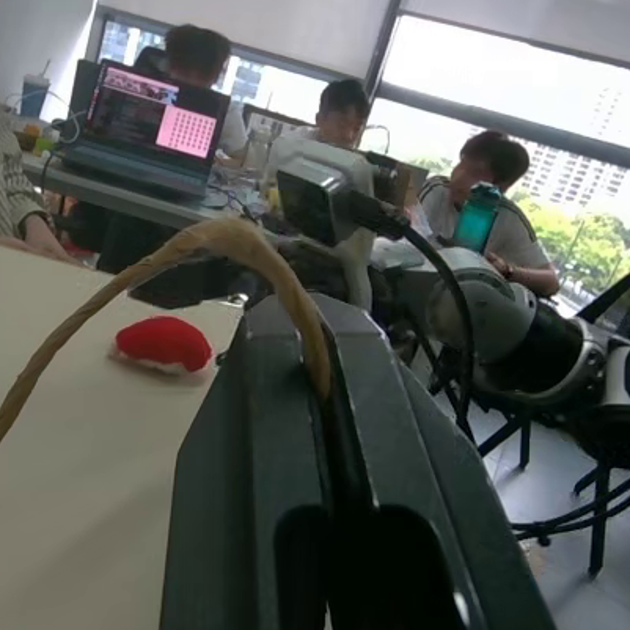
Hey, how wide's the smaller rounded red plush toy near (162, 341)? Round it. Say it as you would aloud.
five centimetres
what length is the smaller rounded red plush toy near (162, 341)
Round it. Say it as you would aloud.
nine centimetres
